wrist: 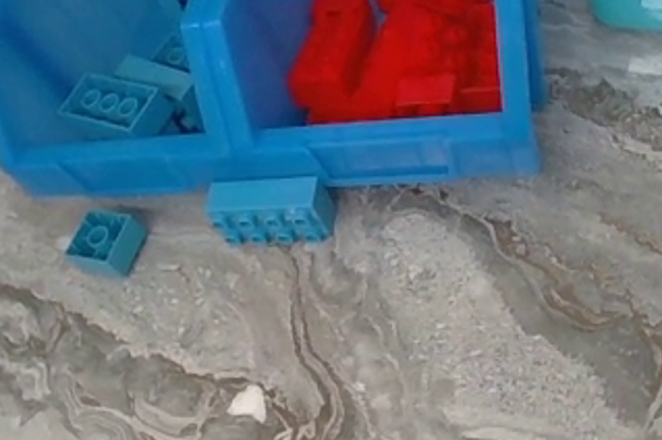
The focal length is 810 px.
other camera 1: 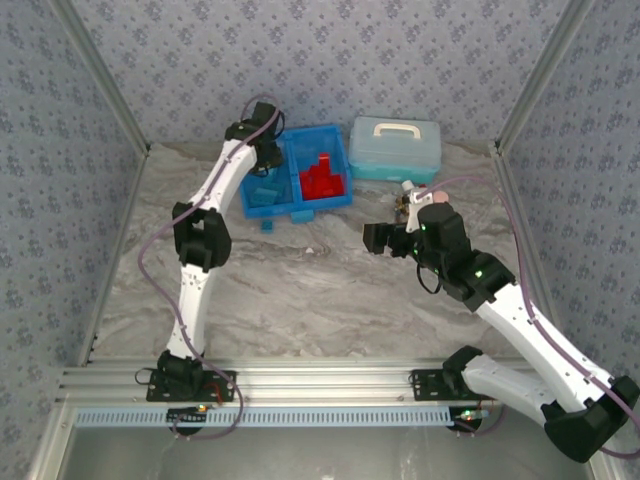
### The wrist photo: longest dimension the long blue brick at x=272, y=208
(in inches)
2.6 inches

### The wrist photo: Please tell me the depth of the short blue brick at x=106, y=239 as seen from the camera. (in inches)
18.2 inches

